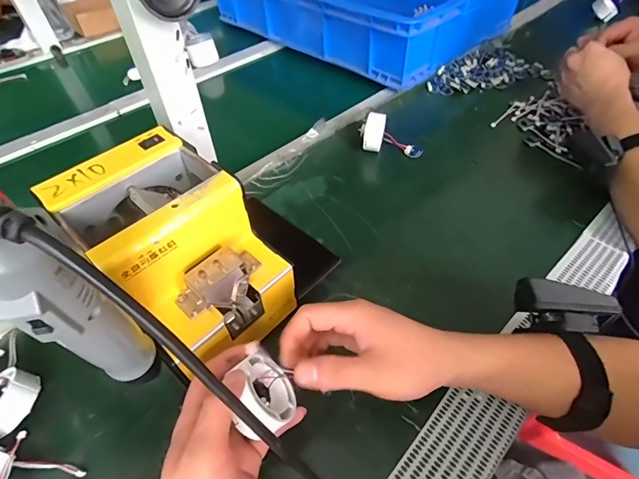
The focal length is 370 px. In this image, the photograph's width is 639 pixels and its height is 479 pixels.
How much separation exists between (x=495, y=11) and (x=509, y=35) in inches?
3.59

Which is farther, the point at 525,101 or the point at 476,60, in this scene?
the point at 476,60

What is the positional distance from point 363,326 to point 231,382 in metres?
0.099

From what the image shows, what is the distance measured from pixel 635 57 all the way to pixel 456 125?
33.5 centimetres

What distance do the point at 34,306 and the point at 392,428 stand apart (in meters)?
0.277

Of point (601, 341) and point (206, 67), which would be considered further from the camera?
point (206, 67)

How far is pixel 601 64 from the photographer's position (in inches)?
20.10

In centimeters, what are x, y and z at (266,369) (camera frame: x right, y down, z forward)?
(-4.1, 10.1, 28.3)

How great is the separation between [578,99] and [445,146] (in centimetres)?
20.7

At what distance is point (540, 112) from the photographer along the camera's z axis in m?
0.616

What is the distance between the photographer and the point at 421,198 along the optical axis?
48.8 cm

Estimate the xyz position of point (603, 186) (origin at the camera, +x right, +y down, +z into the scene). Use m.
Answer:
(0.345, -0.065, 0.445)

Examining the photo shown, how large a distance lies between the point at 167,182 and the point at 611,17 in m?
1.097

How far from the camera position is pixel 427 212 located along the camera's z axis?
475 millimetres

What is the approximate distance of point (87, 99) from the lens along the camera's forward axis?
92.2cm

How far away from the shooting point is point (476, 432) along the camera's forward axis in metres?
0.292

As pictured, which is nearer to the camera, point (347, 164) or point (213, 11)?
point (347, 164)

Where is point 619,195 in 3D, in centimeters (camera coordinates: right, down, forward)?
(35.5, -5.2, 43.4)

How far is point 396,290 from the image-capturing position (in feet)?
1.321

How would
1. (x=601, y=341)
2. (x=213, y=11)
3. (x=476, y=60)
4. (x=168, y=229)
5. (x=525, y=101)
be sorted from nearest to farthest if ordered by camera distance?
(x=168, y=229) < (x=601, y=341) < (x=525, y=101) < (x=476, y=60) < (x=213, y=11)

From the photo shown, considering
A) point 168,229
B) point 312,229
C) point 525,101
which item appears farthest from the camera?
point 525,101

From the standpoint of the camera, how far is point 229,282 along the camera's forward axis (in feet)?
1.004

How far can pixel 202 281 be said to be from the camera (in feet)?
0.954
